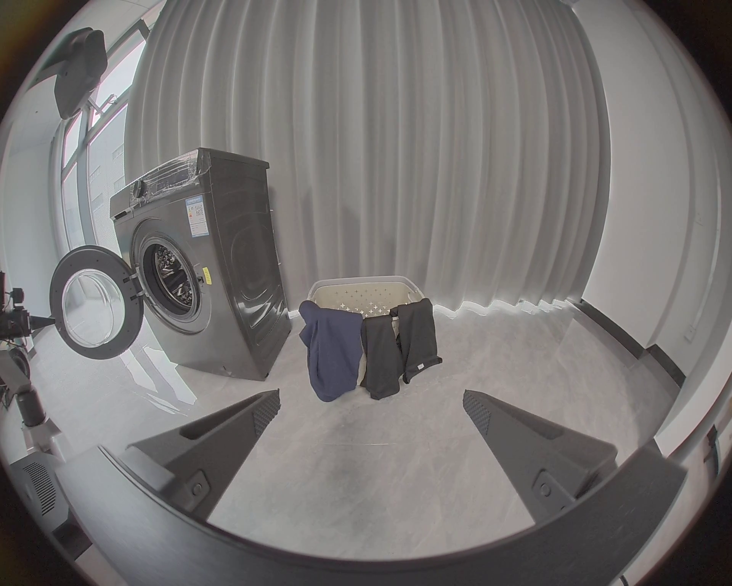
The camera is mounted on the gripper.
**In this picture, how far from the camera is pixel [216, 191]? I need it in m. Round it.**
Estimated at 0.44 meters.

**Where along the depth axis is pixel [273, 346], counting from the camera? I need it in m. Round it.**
Maybe 0.83 meters.

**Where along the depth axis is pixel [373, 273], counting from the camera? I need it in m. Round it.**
That's 1.09 meters.

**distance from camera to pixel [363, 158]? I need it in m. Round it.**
It's roughly 0.80 meters from the lens.

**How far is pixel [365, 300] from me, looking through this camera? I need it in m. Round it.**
Close to 0.84 meters.

